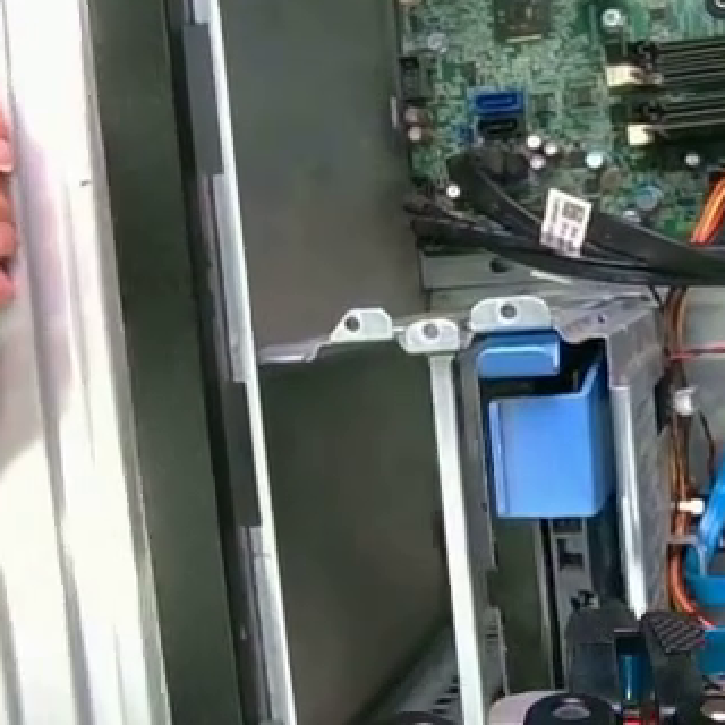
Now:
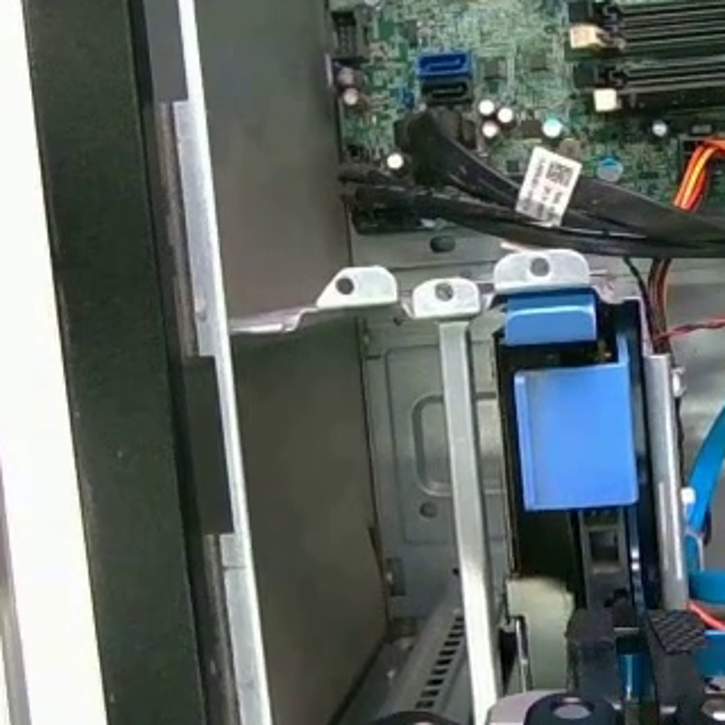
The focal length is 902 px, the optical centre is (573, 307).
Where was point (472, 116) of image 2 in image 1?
[522, 149]
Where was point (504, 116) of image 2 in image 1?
[549, 149]
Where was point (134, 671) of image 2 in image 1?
[182, 633]
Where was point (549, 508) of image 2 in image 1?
[520, 517]
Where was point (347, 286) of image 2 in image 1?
[354, 324]
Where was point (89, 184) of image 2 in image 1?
[147, 243]
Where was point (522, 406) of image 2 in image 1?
[495, 429]
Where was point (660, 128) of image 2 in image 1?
[692, 158]
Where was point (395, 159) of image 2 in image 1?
[453, 189]
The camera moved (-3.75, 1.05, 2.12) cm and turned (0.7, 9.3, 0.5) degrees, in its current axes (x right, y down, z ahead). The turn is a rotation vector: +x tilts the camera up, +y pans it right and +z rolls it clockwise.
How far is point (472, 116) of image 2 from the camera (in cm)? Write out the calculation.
Same point in image 1: (522, 149)
Lens distortion: small
Without the rotation = (522, 149) rotated by (-0.7, -9.3, -0.5) degrees = (371, 158)
Shift in x = 371 - 472 = -101 px
Pixels from centre = 371 - 573 = -202 px
Depth = (focal length * move right - pixels from centre * move ahead) / shift = (902 * (-3.75) - (-202) * 2.12) / (-101) = (-3382.5 - (-428.24)) / (-101) = -2954.26 / (-101) = 29.3 cm
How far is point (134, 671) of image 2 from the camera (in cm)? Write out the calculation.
Same point in image 1: (182, 633)
Lens distortion: small
Without the rotation = (182, 633) rotated by (-0.7, -9.3, -0.5) degrees = (-6, 680)
Shift in x = -6 - 134 = -140 px
Pixels from centre = -6 - 573 = -579 px
Depth = (focal length * move right - pixels from centre * move ahead) / shift = (902 * (-3.75) - (-579) * 2.12) / (-140) = (-3382.5 - (-1227.48)) / (-140) = -2155.02 / (-140) = 15.4 cm
